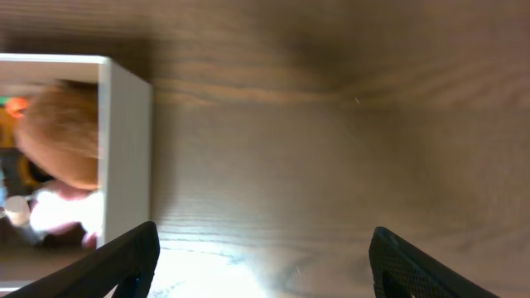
In the wrist view, how should the gripper be shifted to sit in line with the box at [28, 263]? Round it. Reply in plain English.
Answer:
22cm to the left and 13cm down to line up with the box.
How far must the fingertips go to be at the brown toy? Round it. Tell me briefly.
Answer:
Something like 22cm.
Need depth of the box from the camera. Round it. Tell me briefly.
Answer:
Estimated at 25cm.
